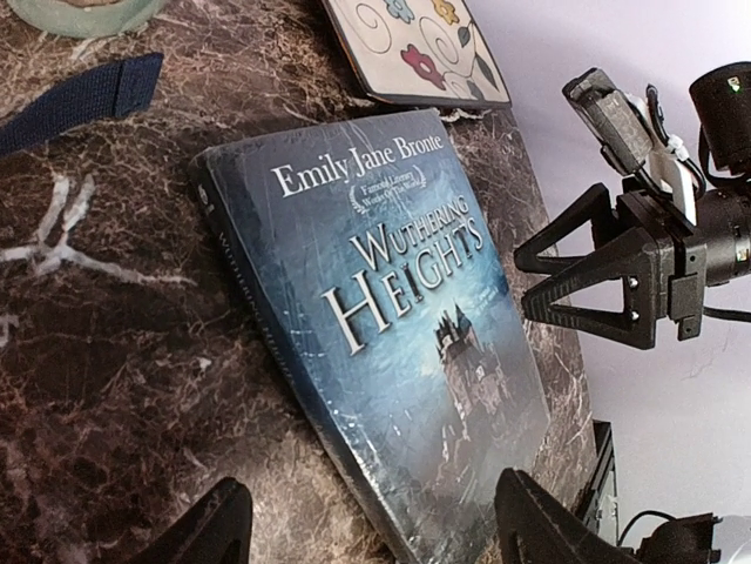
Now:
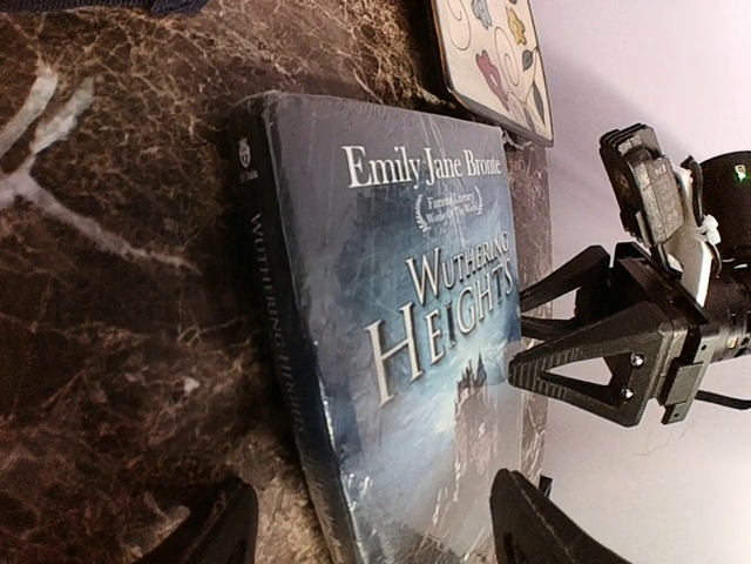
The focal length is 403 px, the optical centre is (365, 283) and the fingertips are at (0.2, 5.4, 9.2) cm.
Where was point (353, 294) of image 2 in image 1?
[305, 271]
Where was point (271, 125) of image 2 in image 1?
[213, 171]
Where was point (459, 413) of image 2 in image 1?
[445, 357]
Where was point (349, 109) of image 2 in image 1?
[271, 141]
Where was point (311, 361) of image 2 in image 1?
[283, 327]
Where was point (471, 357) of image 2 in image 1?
[445, 308]
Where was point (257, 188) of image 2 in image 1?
[217, 216]
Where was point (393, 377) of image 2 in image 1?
[359, 331]
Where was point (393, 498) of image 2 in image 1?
[389, 433]
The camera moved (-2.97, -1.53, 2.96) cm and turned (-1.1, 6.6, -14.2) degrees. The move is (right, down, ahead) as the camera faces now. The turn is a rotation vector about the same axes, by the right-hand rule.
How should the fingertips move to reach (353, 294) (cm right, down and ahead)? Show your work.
Match in image 1: (305, 271)
Lens distortion: small
With the camera's turn undone = (305, 271) rotated by (1.1, -6.6, 14.2) degrees = (263, 242)
Shift in x = 263 − 353 = -90 px
Pixels from centre = 263 − 365 = -102 px
Depth = (focal length × move right − pixels from centre × move ahead) / shift = (403 × (-2.97) − (-102) × 2.96) / (-90) = (-1196.91 − (-301.92)) / (-90) = -894.99 / (-90) = 9.9 cm
Right of the camera = (x − centre x) × depth / focal length = (353 − 365) × 9.9 / 403 = -0.3 cm
Down from the camera = (y − centre y) × depth / focal length = (294 − 283) × 9.9 / 403 = 0.3 cm
From the fingertips = (right, down, depth) − fingertips = (-0.3, 0.3, 9.9) − (0.2, 5.4, 9.2) = (-0.5, -5.1, 0.7) cm
Between the fingers? no
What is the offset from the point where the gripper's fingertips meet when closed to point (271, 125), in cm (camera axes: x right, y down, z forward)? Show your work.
Match in image 1: (213, 171)
Lens distortion: too large to triangulate
Estimated depth ≈ 7.8 cm
Right of the camera ≈ -2.0 cm
Down from the camera ≈ -3.3 cm
From the fingertips = (right, down, depth) − fingertips = (-2.0, -3.3, 7.8) − (0.2, 5.4, 9.2) = (-2.2, -8.7, -1.4) cm
Between the fingers? no
